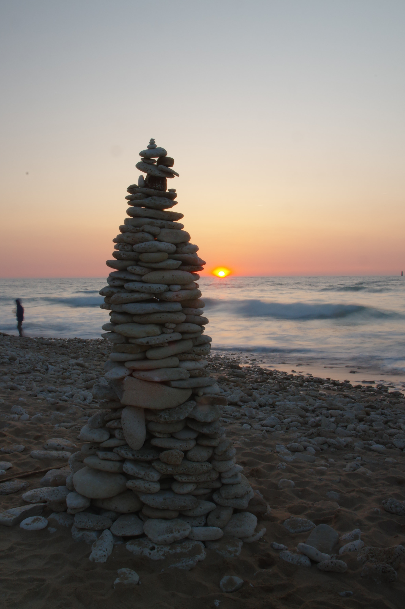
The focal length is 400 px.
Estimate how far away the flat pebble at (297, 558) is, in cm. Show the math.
Edges: (279, 554), (311, 562)
Real size ~ 29.1 cm
Size in pixels = sqrt((311 - 279)**2 + (562 - 554)**2) = 33 px
Distance = focal length * real size / size in pixels = 400 * 29.1 / 33 = 352.7 cm
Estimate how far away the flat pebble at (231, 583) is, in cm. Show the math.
Edges: (219, 583), (243, 583)
Real size ~ 19.3 cm
Size in pixels = 243 - 219 = 24 px
Distance = focal length * real size / size in pixels = 400 * 19.3 / 24 = 321.7 cm
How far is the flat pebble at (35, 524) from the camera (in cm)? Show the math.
Edges: (20, 523), (48, 522)
Real size ~ 27.1 cm
Size in pixels = sqrt((48 - 20)**2 + (523 - 522)**2) = 28 px
Distance = focal length * real size / size in pixels = 400 * 27.1 / 28 = 387.1 cm
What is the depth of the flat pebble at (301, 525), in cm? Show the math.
Edges: (282, 524), (315, 524)
Real size ~ 32.9 cm
Size in pixels = 315 - 282 = 33 px
Distance = focal length * real size / size in pixels = 400 * 32.9 / 33 = 398.8 cm
